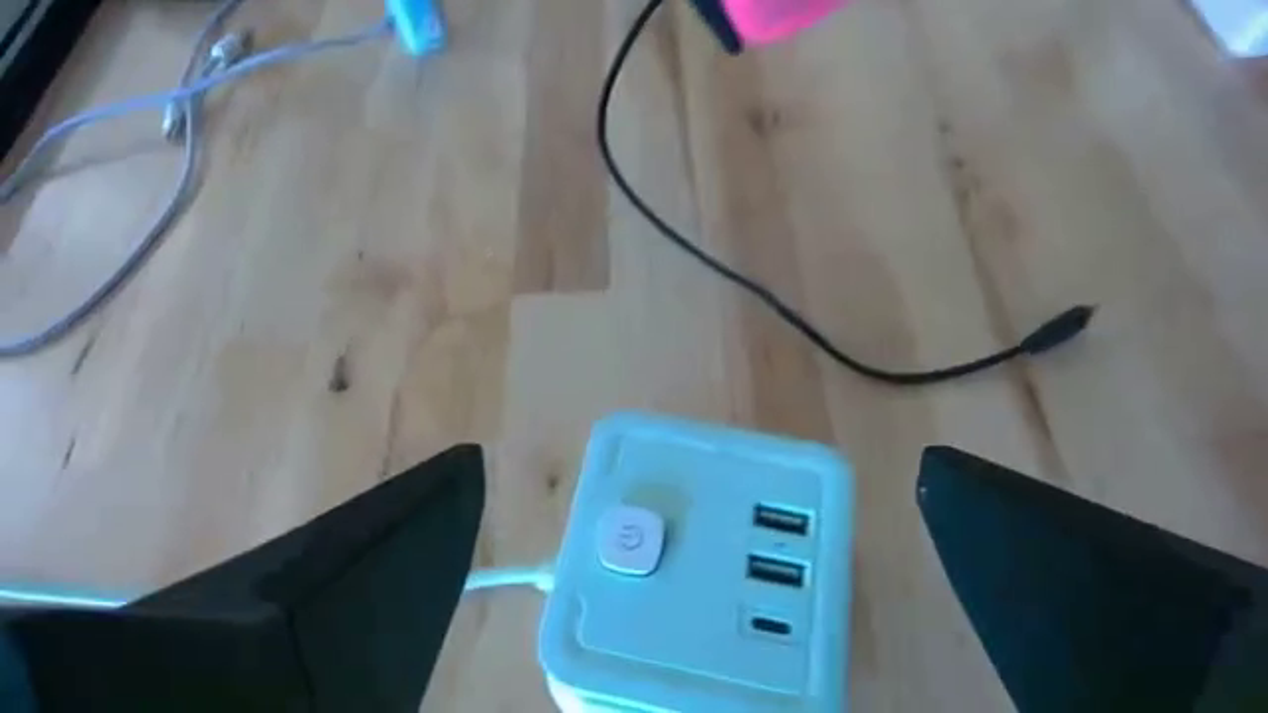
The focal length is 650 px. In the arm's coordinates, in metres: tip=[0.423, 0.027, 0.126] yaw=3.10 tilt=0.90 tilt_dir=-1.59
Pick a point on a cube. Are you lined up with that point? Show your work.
Cube: pixel (698, 559)
Going straight down, the gripper lands at: (687, 549)
Offset right in the picture ~ 0.003 m
Offset up in the picture ~ -0.003 m
Picture right, in the arm's axes = (cos(yaw), sin(yaw)) = (cos(3.10), sin(3.10)) = (-0.999, 0.042)
Picture up, in the arm's axes = (-sin(yaw), cos(yaw)) = (-0.042, -0.999)
Move = offset right * picture right + offset up * picture up = 0.003 * (-0.999, 0.042) + (-0.003) * (-0.042, -0.999) = (-0.003, 0.003) m
Target = tip + move = (0.423, 0.027) + (-0.003, 0.003) = (0.420, 0.030) m
Length of the move = sqrt((-0.003)**2 + 0.003**2) = 0.004 m
Lined up (within 0.02 m)? 0.004 < 0.02, so yes
